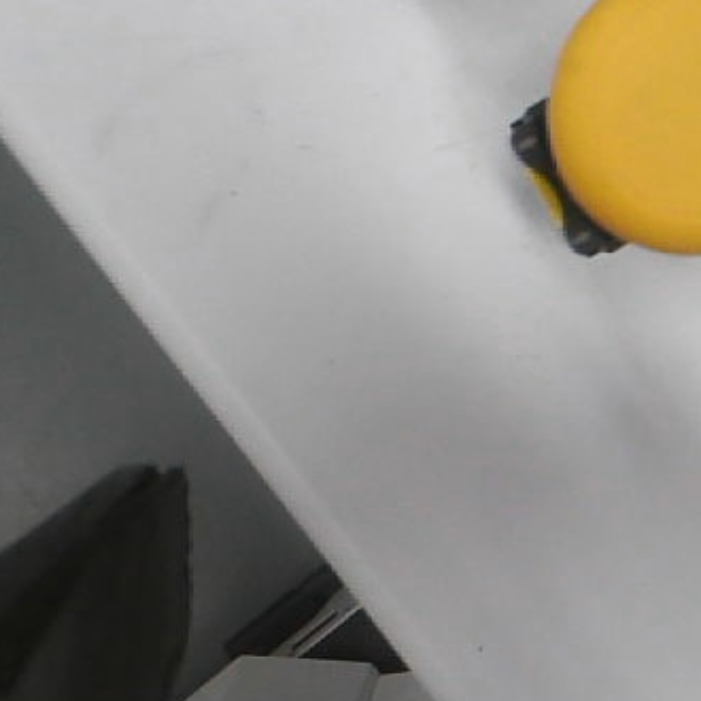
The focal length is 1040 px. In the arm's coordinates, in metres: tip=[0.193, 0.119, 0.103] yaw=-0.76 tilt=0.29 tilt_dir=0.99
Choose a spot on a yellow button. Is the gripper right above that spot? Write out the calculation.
Yellow button: at (699, 94)
Where the gripper would land: (478, 422)
Offset right in the image ≈ 0.028 m
Offset up in the image ≈ 0.058 m
Image right, in the arm's axes = (cos(yaw), sin(yaw)) = (cos(-0.76), sin(-0.76)) = (0.725, -0.689)
Image up, in the arm's axes = (-sin(yaw), cos(yaw)) = (0.689, 0.725)
Move = offset right × image right + offset up × image up = 0.028 × (0.725, -0.689) + 0.058 × (0.689, 0.725) = (0.060, 0.023) m
Target = tip + move = (0.193, 0.119) + (0.060, 0.023) = (0.253, 0.142) m
Distance to move = √(0.060² + 0.023²) = 0.064 m
Lined up (within 0.02 m)? 0.064 ≥ 0.02, so no
